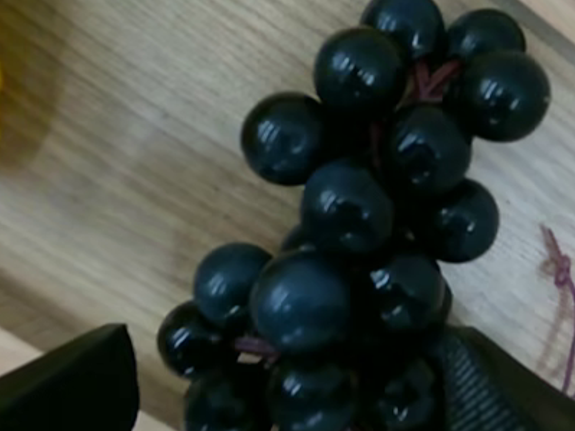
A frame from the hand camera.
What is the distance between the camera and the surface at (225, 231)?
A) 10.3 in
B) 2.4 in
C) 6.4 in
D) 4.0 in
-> C) 6.4 in
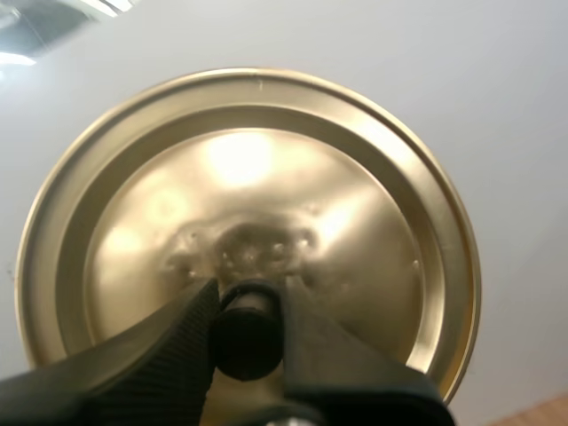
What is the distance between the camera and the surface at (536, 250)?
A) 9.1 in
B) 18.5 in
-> B) 18.5 in
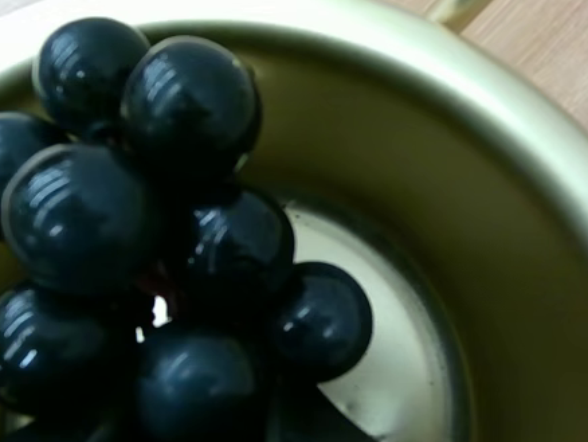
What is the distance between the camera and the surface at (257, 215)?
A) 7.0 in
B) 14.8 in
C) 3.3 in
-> C) 3.3 in
